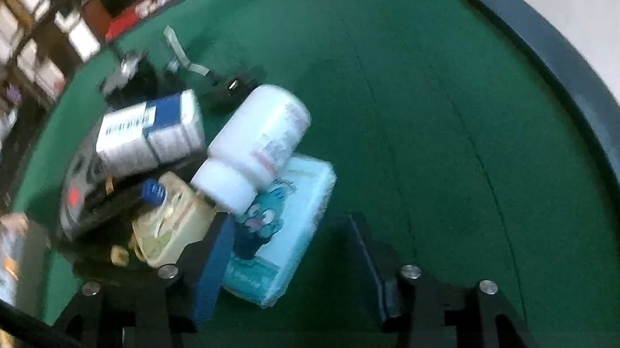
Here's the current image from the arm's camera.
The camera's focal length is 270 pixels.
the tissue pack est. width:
3 centimeters
